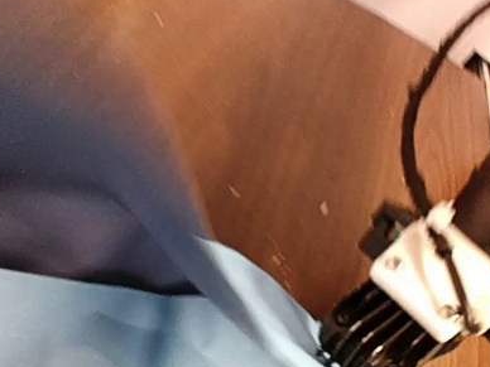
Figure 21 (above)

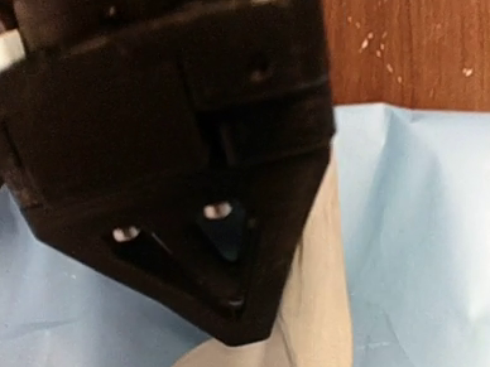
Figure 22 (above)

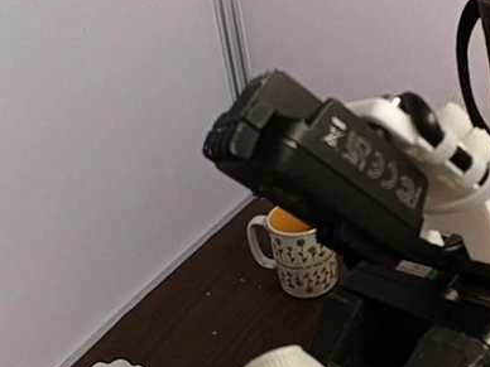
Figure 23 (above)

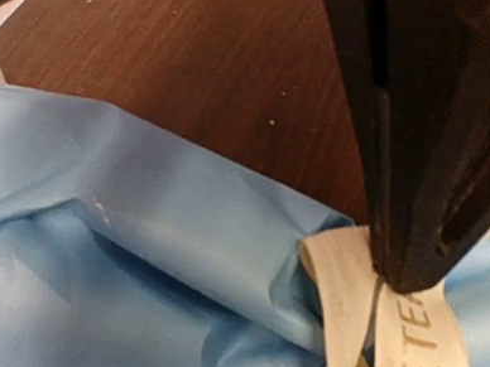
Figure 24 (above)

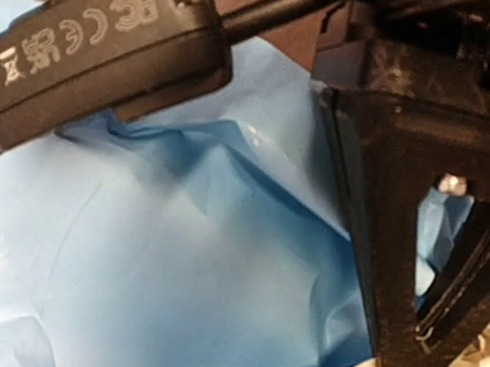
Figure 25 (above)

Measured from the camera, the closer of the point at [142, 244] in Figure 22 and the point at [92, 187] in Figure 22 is the point at [92, 187] in Figure 22.
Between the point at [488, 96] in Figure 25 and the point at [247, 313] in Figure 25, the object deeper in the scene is the point at [247, 313] in Figure 25.
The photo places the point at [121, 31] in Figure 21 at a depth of 37.4 centimetres.
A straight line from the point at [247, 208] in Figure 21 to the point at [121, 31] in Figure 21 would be 21.5 centimetres long.
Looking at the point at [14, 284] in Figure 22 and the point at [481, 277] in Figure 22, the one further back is the point at [14, 284] in Figure 22.
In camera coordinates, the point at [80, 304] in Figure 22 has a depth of 20.9 centimetres.
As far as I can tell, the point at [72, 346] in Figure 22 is 20.3 centimetres from the camera.
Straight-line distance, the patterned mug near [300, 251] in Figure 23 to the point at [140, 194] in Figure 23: 29.5 centimetres.
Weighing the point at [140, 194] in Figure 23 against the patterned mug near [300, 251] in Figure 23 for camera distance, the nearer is the patterned mug near [300, 251] in Figure 23.
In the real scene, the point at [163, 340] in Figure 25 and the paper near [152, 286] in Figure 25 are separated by 1.9 centimetres, point to point.
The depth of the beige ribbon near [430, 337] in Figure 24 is 9.4 centimetres.
